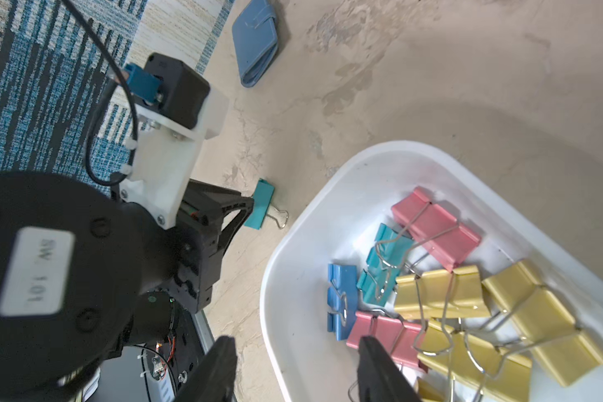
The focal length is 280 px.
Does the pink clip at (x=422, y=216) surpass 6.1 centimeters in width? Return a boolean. false
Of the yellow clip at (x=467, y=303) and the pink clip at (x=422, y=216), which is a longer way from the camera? the pink clip
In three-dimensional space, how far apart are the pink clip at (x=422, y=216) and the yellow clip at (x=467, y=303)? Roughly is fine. 5 centimeters
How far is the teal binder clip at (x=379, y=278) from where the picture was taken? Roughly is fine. 19 centimeters
